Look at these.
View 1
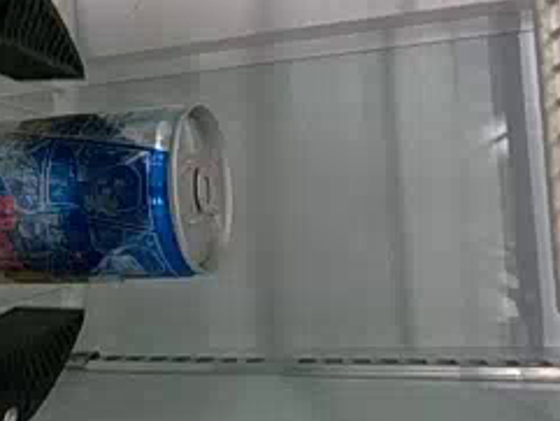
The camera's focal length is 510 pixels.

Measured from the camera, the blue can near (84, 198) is 129 mm away.
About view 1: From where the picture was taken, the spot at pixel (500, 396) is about 226 mm away.
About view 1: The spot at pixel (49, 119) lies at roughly 148 mm from the camera.
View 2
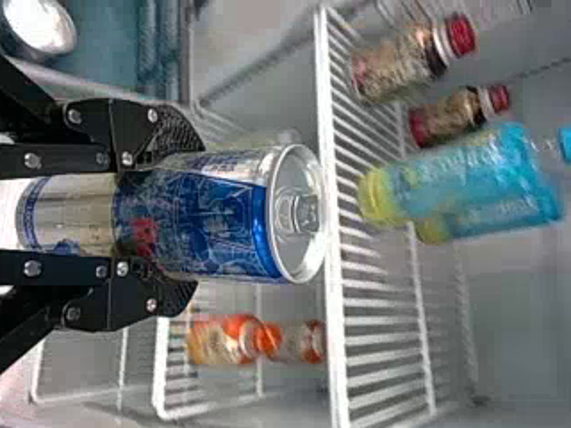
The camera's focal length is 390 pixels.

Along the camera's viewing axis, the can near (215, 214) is 155 mm out.
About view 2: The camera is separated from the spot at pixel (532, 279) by 516 mm.
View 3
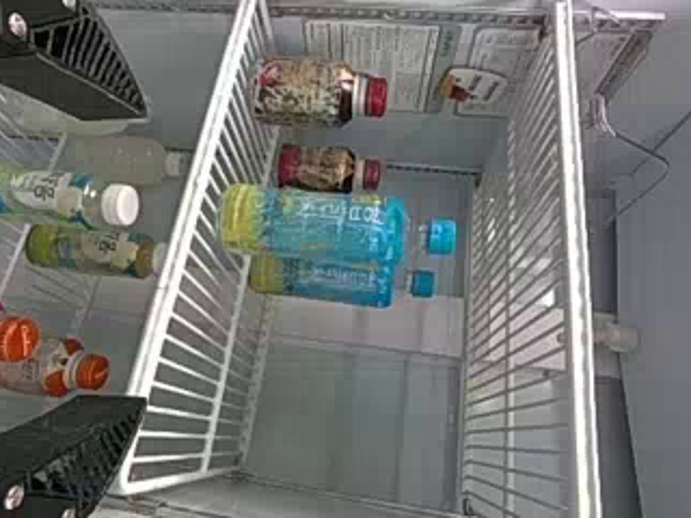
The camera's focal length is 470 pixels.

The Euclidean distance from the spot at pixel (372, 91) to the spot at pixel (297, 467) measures 463 mm.
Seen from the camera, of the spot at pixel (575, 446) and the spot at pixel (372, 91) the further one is the spot at pixel (372, 91).
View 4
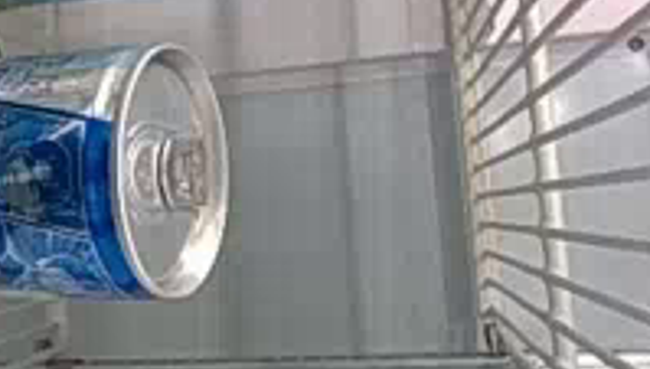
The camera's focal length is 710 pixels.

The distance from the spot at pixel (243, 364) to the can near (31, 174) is 331 mm.
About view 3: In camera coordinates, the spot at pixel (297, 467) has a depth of 600 mm.
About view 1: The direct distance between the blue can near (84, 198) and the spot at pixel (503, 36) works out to 249 mm.
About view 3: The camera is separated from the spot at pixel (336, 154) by 580 mm.
